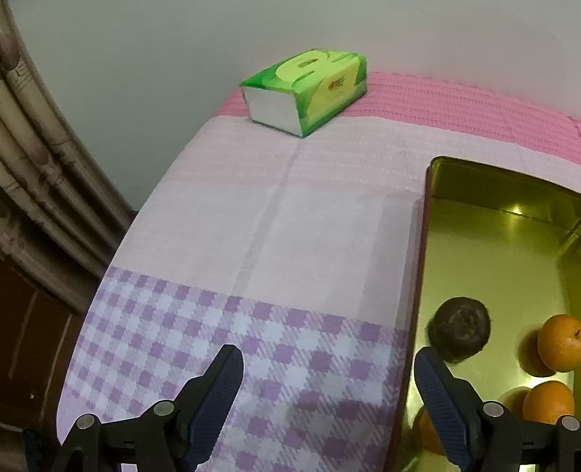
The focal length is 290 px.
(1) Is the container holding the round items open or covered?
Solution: Open at the top
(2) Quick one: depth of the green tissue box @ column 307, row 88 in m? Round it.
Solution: 0.28
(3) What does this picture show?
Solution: It shows your black gripper fingers over a cloth-covered table with an open olive-green container of round, fruit-like items and a green and white box near the wall.
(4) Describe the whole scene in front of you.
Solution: A table covered with a cloth that has purple-and-white checks, a plain pale section and a pink strip stands against a light wall, with a dark curtain to the left. On the right is an olive-green open container with one dark round item and several orange-brown round ones inside, and a small green and white box sits at the back of the table. Your black gripper fingers reach in from the bottom of the view.
